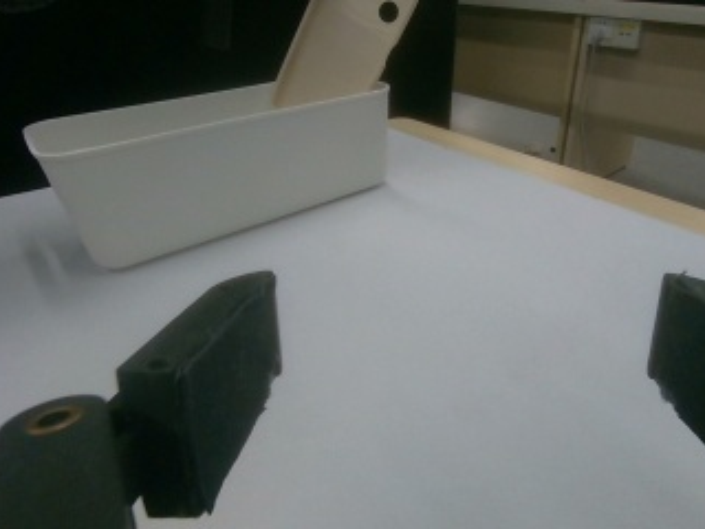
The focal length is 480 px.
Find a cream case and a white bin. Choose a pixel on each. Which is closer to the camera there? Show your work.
Cream case: pixel (340, 51), depth: about 42.9 cm
White bin: pixel (219, 184), depth: about 36.6 cm
Depths: 36.6 < 42.9
Answer: white bin
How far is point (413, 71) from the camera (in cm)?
126.2
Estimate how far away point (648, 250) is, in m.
0.372
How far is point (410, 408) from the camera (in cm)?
24.7
